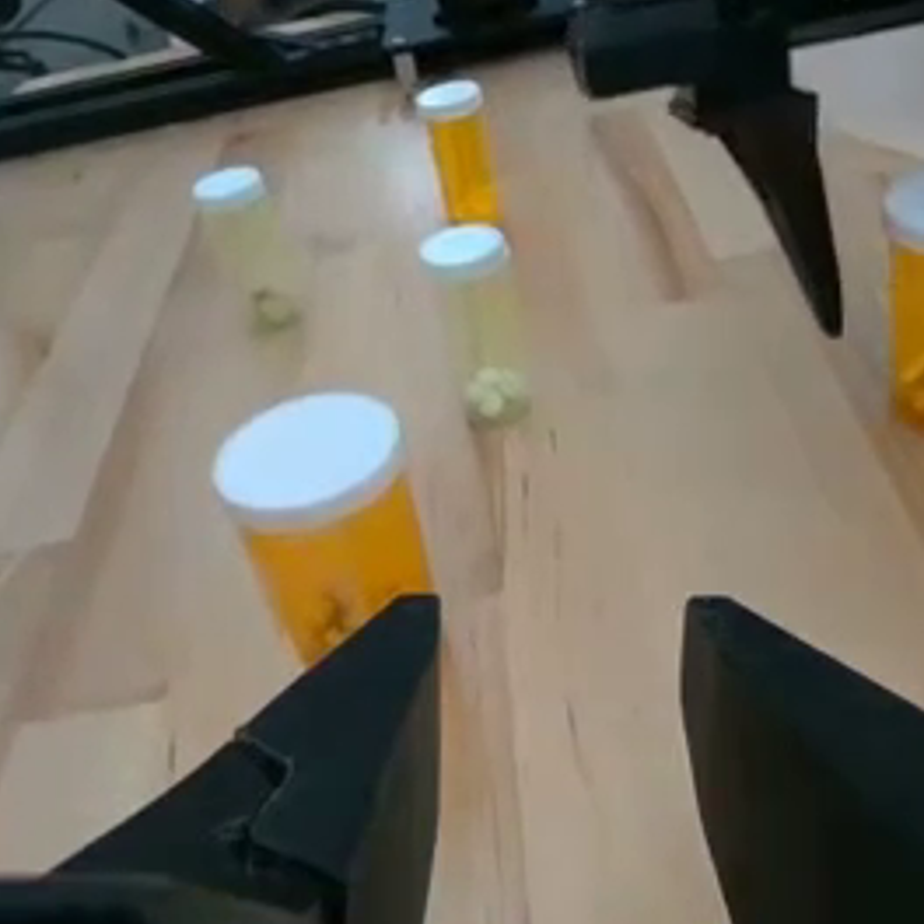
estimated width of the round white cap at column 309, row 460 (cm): 4
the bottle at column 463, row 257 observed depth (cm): 34
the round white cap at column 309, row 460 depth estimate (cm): 26
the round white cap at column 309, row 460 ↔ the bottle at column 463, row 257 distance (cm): 11
